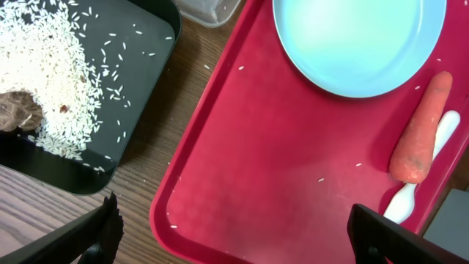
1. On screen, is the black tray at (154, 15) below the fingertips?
no
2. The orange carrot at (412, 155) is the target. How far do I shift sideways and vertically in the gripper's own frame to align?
7.5 in to the right; 2.4 in down
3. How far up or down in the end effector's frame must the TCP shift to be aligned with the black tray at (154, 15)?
2.9 in up
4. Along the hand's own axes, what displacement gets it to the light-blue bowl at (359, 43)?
5.4 in to the right; 1.8 in up; 8.1 in forward
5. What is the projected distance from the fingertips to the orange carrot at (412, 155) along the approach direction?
around 5.7 in
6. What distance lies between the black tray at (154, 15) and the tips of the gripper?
around 8.4 in
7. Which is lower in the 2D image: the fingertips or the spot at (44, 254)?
the spot at (44, 254)
